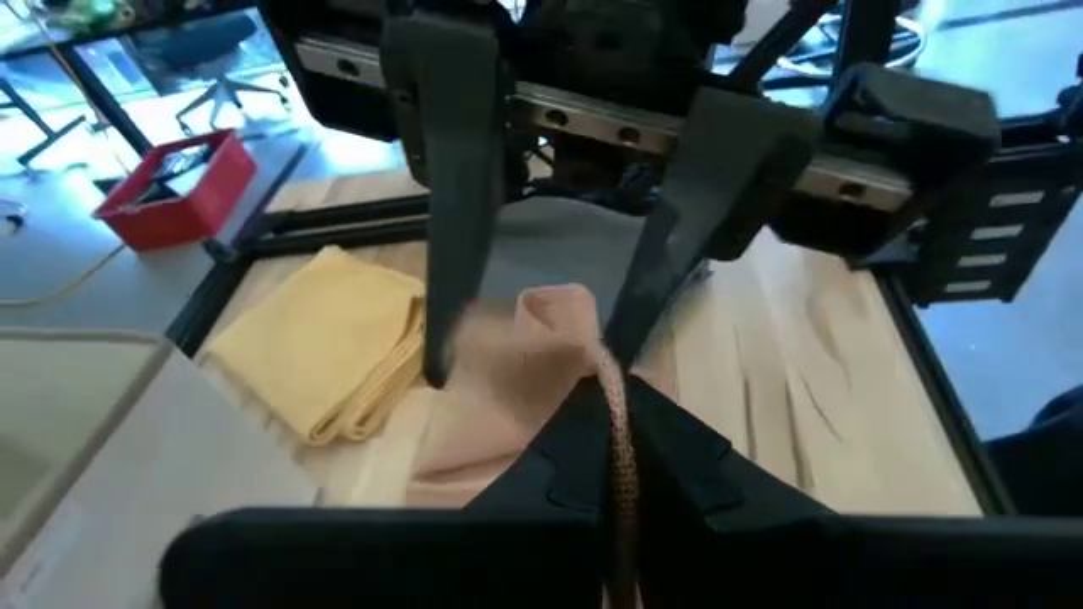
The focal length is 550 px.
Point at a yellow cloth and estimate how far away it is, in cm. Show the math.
Position in the image: (322, 347)
Edges: (272, 412), (394, 271)
Apparent size = sqrt((394 - 272)^2 + (412 - 271)^2) = 186 px
Actual size: about 19.3 cm
Depth = focal length * actual size / apparent size = 550 * 19.3 / 186 = 57.1 cm
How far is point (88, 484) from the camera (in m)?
0.273
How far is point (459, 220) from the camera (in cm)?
13.1
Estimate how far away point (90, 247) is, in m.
2.539
